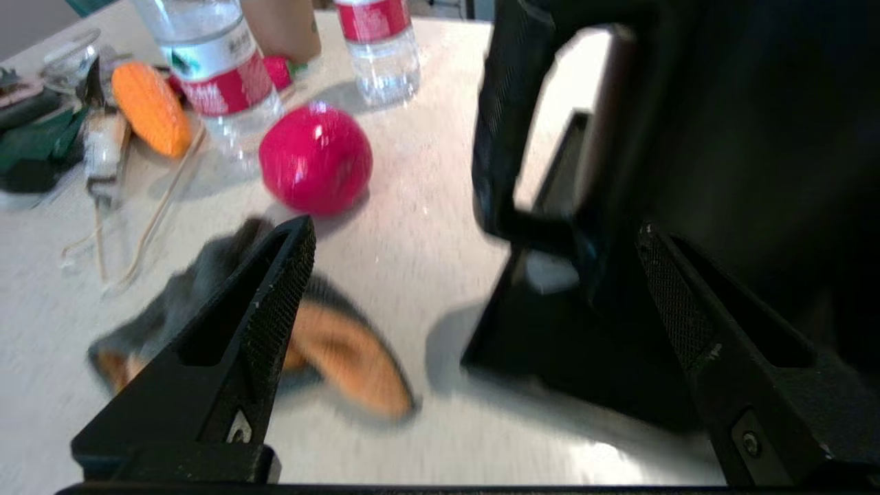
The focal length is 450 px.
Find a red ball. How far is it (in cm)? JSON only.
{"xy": [316, 153], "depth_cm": 30.4}
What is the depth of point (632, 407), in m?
0.238
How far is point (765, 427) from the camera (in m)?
0.073
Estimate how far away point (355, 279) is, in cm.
32.1
